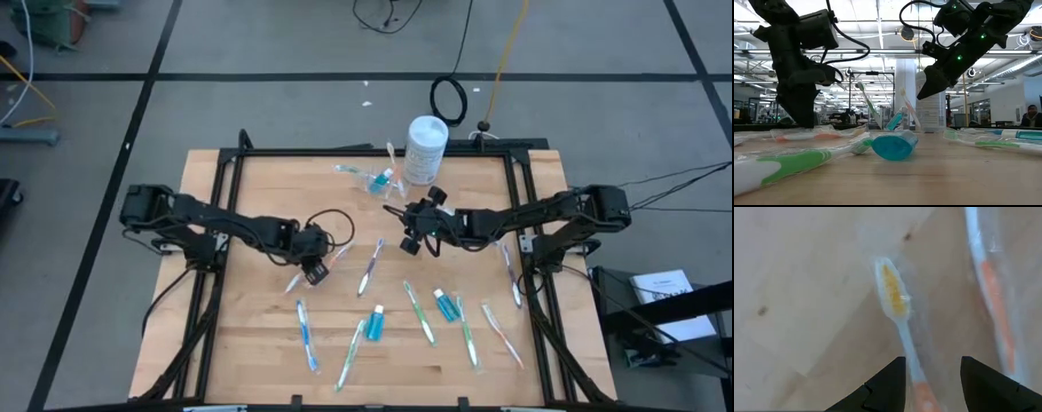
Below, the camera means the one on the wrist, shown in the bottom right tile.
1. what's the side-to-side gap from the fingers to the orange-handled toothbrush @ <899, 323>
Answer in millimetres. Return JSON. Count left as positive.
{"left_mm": 17}
